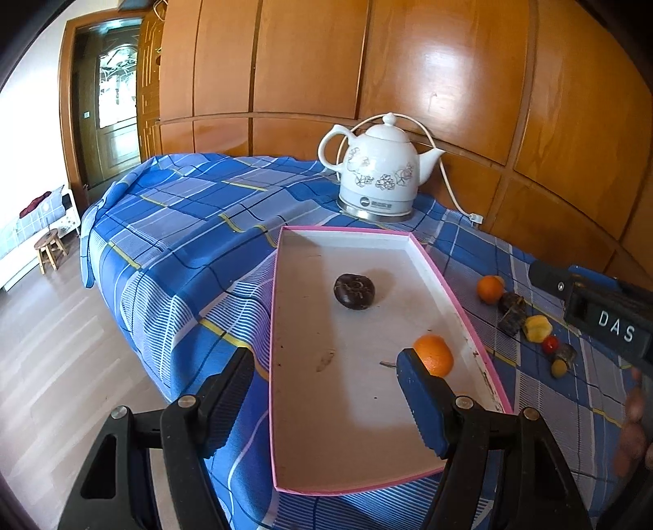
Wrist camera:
In the camera's frame, what displacement brings the dark round fruit at pixel 354,291 to where the orange at pixel 436,355 is? Give left/right, up/down and forward/back.
0.059 m to the right, 0.049 m down, 0.065 m back.

Which way across the photo must the pink-rimmed white tray at pixel 282,310 be dragged so that it reaches the orange at pixel 436,355? Answer right or left.
Right.

Does the dark round fruit at pixel 354,291 span less than 0.09 m in width? (yes/no)
Yes.

